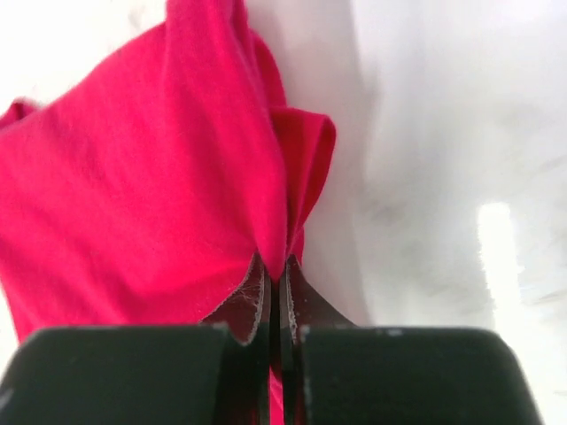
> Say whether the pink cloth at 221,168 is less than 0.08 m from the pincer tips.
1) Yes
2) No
1
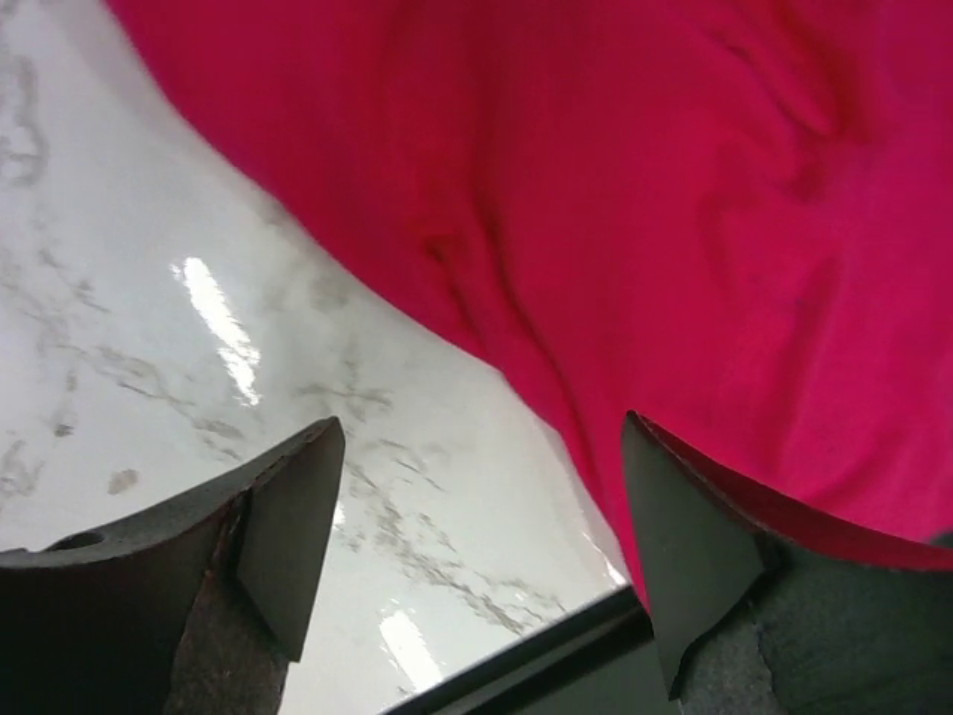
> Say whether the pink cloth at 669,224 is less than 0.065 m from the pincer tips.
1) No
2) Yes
1
